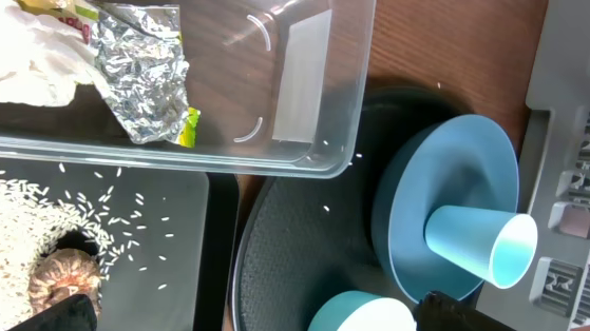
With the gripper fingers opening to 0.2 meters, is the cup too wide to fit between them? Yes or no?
No
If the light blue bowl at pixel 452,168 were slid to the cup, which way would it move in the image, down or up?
down
